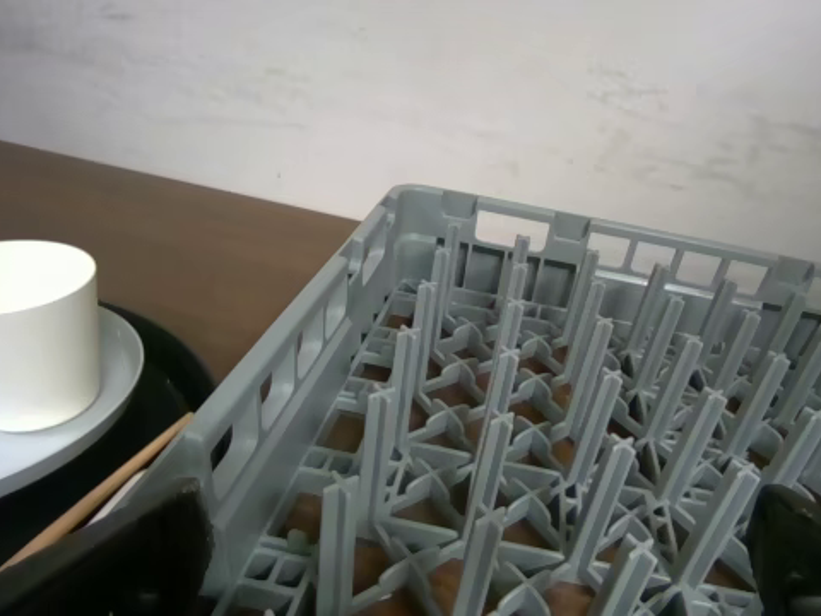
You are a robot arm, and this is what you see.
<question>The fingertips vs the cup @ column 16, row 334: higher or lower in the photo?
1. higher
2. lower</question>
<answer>2.</answer>
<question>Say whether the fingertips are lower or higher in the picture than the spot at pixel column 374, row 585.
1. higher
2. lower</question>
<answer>1.</answer>
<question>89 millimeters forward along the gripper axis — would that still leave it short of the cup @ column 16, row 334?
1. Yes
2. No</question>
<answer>1.</answer>
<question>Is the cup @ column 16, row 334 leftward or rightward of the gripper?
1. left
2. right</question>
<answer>1.</answer>
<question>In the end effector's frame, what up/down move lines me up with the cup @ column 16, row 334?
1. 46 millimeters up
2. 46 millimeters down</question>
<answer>2.</answer>
